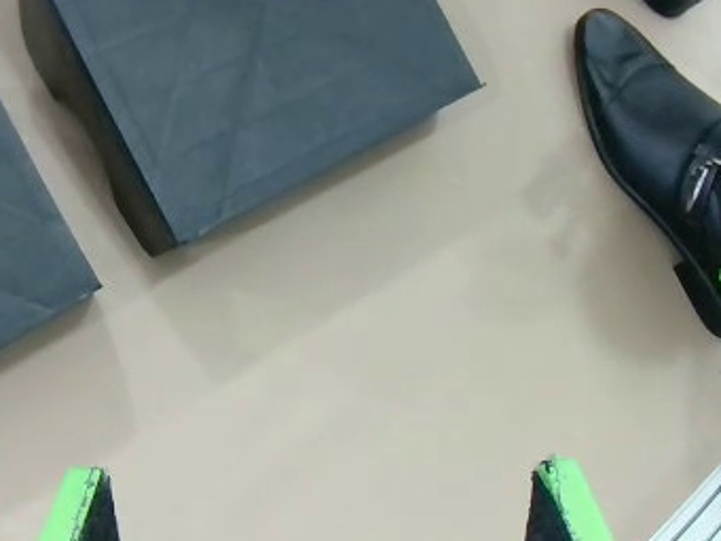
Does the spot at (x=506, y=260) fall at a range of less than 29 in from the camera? yes
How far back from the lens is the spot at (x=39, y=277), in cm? ~34.5 cm
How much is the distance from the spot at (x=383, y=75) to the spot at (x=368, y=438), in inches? ~8.3 in
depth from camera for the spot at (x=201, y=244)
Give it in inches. ~17.4 in
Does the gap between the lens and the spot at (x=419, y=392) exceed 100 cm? no
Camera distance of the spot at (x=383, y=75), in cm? ~43.5 cm
